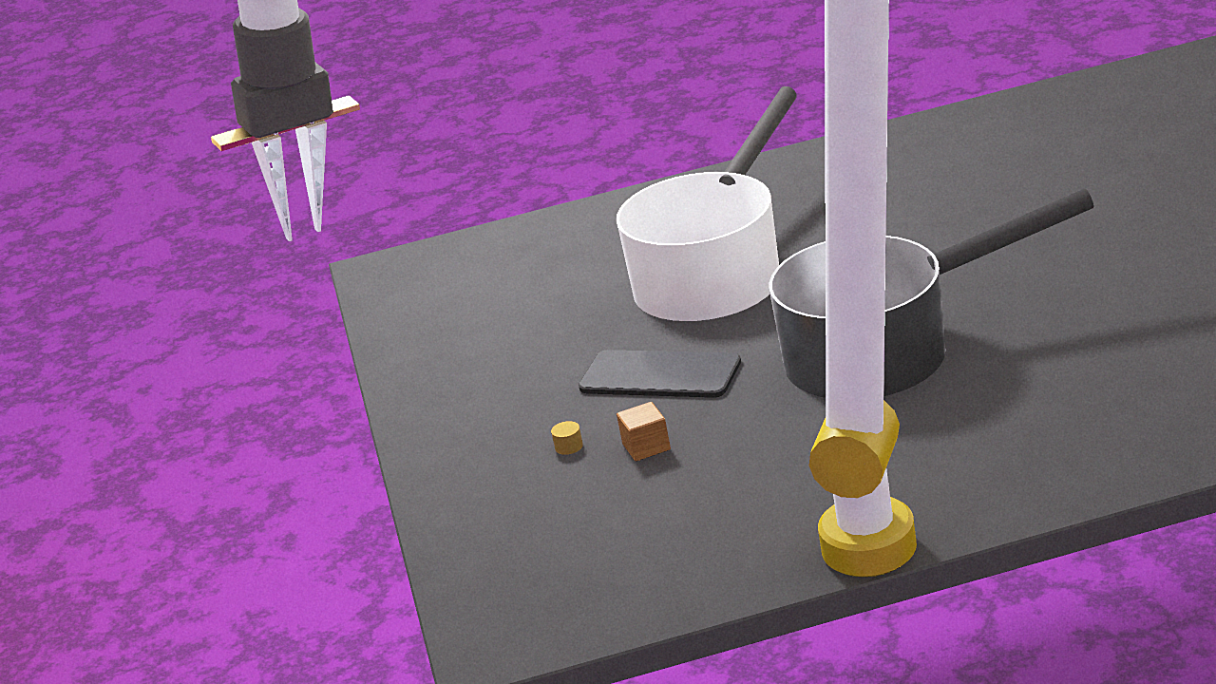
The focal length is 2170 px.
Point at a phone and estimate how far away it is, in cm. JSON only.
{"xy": [660, 373], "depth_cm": 223.5}
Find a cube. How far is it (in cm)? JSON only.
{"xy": [643, 431], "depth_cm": 210.1}
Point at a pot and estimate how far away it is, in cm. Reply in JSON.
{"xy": [698, 216], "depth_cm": 245.2}
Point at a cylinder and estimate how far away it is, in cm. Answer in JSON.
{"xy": [566, 438], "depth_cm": 213.7}
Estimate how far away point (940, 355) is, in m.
2.17
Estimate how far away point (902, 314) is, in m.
2.10
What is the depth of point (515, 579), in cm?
197.7
